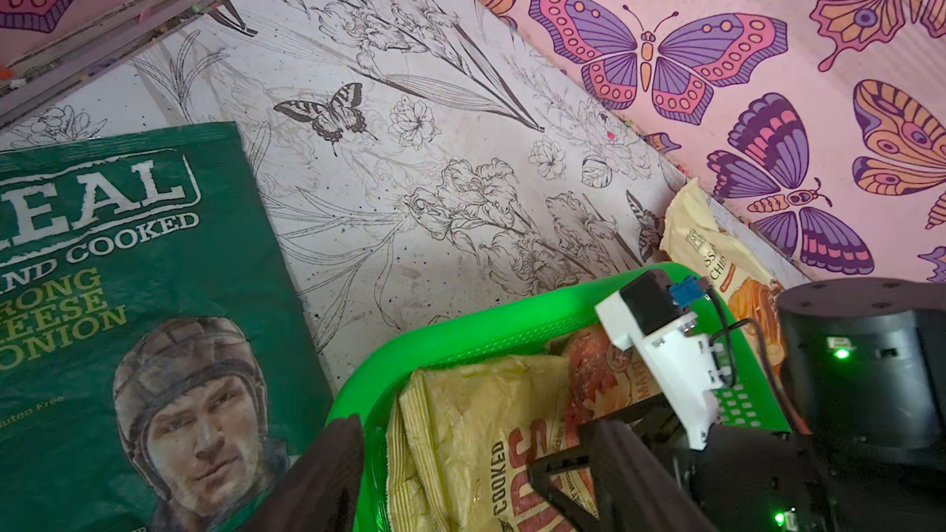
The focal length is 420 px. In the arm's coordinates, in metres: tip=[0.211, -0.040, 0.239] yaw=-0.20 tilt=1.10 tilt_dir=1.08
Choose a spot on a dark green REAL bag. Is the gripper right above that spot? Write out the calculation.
Dark green REAL bag: pixel (118, 396)
Spot straight below the gripper: (305, 468)
Offset right in the picture ≈ -0.109 m
Offset up in the picture ≈ 0.032 m
Picture right, in the arm's axes = (cos(yaw), sin(yaw)) = (cos(-0.20), sin(-0.20)) = (0.980, -0.199)
Picture up, in the arm's axes = (-sin(yaw), cos(yaw)) = (0.199, 0.980)
Move = offset right × picture right + offset up × picture up = -0.109 × (0.980, -0.199) + 0.032 × (0.199, 0.980) = (-0.100, 0.053) m
New position = tip + move = (0.211, -0.040) + (-0.100, 0.053) = (0.111, 0.013) m
Distance to move = √((-0.100)² + 0.053²) = 0.113 m
Lined up (within 0.02 m)? 0.113 ≥ 0.02, so no
